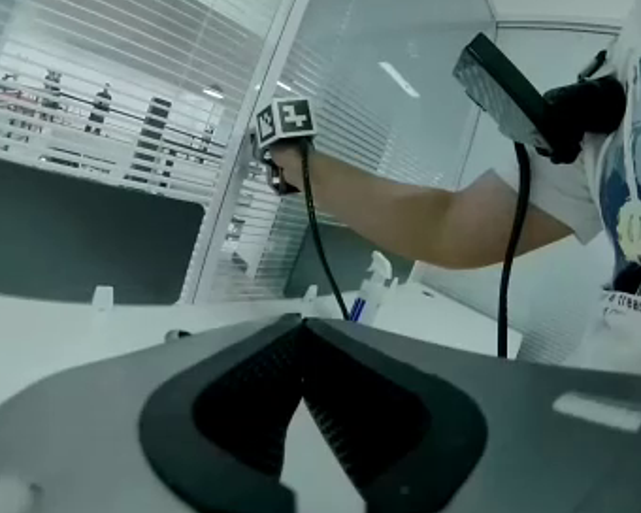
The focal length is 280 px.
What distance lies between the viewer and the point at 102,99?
0.36m

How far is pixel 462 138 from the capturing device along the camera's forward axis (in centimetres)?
134.3

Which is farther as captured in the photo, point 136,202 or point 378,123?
point 378,123

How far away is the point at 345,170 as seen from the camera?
1.296ft

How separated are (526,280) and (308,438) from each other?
1.34m

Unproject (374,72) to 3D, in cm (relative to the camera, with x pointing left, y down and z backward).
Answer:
(-17.5, -55.1, -74.0)

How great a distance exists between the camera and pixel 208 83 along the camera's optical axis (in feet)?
1.53

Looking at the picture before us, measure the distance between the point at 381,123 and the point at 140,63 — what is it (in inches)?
28.75

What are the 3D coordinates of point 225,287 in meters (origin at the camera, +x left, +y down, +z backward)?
(0.237, 0.084, -0.709)

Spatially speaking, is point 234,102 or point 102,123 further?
point 234,102

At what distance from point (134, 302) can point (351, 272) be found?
0.68m

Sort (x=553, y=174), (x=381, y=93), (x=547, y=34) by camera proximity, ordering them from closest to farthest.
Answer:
(x=553, y=174) < (x=381, y=93) < (x=547, y=34)

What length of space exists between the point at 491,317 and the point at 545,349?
315mm

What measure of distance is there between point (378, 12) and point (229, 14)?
1.637ft

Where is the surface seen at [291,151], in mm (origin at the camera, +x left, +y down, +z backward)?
(45, -161, -418)

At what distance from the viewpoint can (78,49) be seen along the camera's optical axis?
289mm

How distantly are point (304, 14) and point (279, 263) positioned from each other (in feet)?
2.15

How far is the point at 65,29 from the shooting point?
0.26m

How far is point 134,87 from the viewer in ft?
1.26

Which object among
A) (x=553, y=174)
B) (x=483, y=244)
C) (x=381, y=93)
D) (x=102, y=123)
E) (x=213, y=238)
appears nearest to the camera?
(x=553, y=174)

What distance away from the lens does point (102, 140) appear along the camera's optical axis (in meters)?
0.39

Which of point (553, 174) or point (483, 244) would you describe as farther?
point (483, 244)

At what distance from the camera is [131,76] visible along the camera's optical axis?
36.9cm
